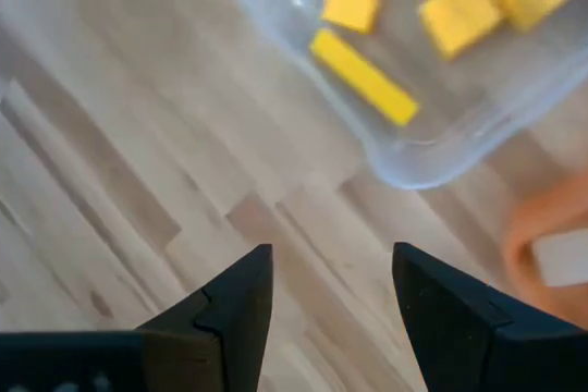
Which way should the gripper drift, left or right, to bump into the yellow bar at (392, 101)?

right

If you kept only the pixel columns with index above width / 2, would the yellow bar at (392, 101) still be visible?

yes

